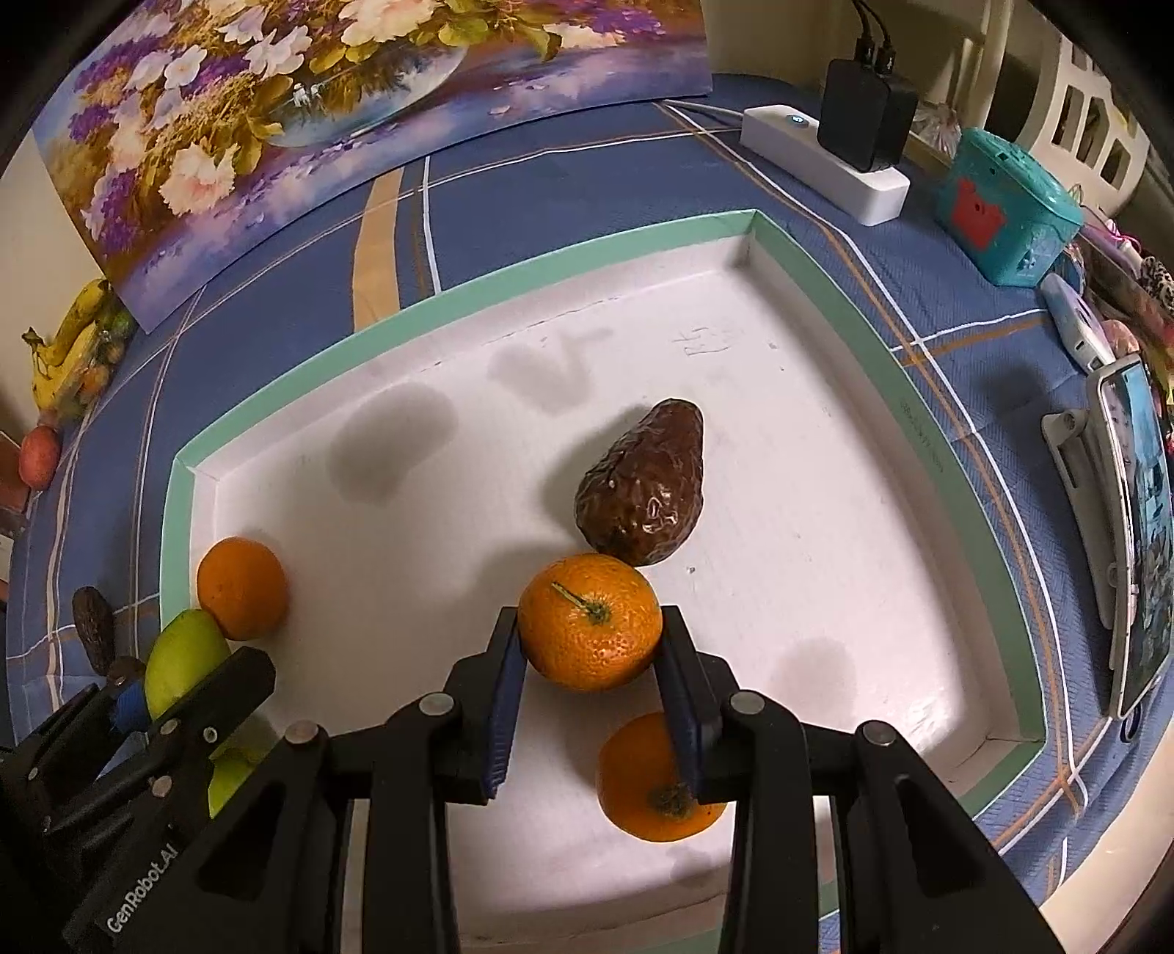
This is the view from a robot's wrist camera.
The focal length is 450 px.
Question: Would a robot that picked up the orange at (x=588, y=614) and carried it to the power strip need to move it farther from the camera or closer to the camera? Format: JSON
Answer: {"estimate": "farther"}

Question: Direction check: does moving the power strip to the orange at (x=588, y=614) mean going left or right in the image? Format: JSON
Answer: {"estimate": "left"}

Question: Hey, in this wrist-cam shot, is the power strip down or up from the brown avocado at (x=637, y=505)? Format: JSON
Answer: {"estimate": "up"}

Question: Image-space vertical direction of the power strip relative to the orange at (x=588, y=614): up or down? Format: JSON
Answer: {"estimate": "up"}

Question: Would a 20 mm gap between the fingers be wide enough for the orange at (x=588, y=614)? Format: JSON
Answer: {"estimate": false}

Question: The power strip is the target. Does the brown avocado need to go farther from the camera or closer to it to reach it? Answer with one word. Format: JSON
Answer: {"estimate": "farther"}

